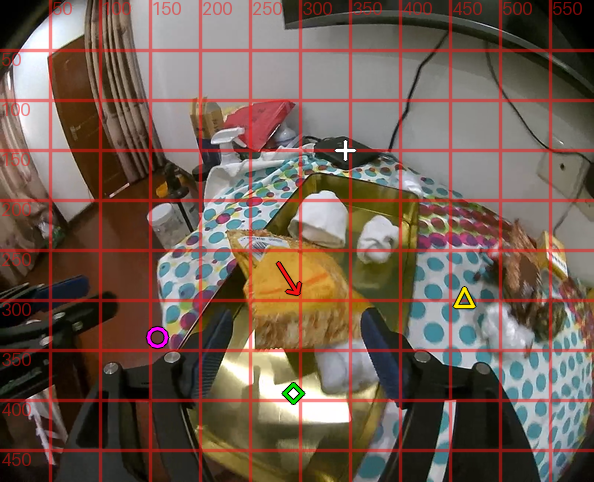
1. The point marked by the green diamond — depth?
6.5 in
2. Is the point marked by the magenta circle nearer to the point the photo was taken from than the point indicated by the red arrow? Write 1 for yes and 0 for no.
0
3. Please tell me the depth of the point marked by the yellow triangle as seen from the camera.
8.1 in
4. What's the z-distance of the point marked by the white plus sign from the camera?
16.8 in
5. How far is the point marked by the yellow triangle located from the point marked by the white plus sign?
13.8 in
